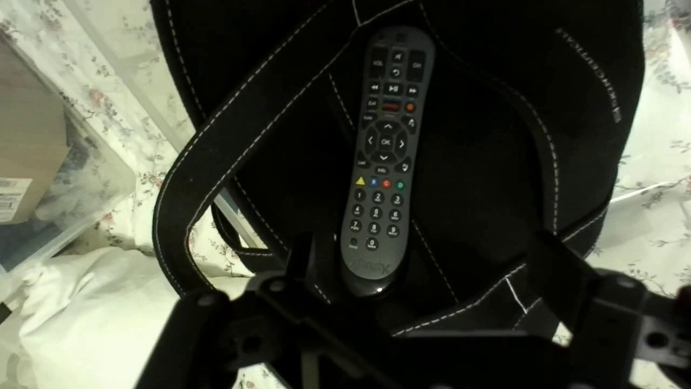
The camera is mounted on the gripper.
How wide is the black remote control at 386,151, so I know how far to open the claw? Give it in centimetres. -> approx. 4 centimetres
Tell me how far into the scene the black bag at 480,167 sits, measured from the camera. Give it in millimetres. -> approx. 281 millimetres
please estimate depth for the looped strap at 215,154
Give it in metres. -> approx. 0.24 metres
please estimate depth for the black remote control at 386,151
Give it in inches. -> approx. 11 inches
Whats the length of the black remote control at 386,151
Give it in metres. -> approx. 0.19 metres
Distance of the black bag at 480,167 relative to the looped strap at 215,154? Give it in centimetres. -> approx. 18 centimetres
